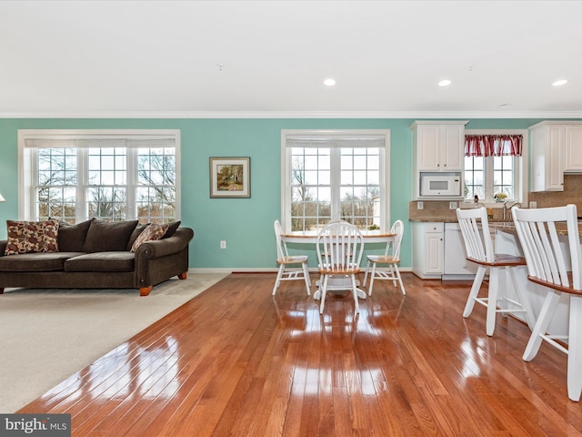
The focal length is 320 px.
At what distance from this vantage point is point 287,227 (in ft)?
17.0

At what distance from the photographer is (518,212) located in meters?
1.86

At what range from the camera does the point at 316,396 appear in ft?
5.36

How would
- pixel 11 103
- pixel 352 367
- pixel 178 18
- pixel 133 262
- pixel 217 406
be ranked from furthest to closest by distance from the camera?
pixel 11 103
pixel 133 262
pixel 178 18
pixel 352 367
pixel 217 406

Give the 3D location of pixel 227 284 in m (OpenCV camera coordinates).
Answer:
(-0.86, 0.90, 4.35)

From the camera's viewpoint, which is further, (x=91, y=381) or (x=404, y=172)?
(x=404, y=172)

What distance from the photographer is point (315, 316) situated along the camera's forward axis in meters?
2.95

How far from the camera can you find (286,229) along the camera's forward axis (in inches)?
205

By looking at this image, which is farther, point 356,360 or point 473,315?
point 473,315

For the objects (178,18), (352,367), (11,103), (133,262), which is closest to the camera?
(352,367)

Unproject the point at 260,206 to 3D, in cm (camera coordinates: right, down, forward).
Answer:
(-49, -20, 519)

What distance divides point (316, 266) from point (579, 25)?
13.1ft

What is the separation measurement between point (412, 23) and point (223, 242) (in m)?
3.85

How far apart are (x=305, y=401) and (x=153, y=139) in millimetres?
4846

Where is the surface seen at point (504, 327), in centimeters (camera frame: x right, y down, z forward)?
(177, 90, 266)

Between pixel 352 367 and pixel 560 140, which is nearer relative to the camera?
pixel 352 367

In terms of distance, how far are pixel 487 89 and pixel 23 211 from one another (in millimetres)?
7166

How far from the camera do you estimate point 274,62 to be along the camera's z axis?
11.1 feet

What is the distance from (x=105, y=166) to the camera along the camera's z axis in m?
5.29

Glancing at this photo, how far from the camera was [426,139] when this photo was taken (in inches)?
187

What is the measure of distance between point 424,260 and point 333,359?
304 centimetres

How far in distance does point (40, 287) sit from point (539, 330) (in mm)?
4869

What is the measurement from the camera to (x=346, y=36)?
9.50 feet
